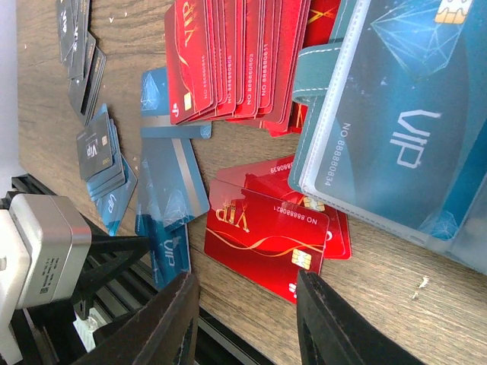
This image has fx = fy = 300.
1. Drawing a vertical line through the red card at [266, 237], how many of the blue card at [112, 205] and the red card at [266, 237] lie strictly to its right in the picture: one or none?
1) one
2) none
2)
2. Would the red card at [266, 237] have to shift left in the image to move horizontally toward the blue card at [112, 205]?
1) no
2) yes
2)
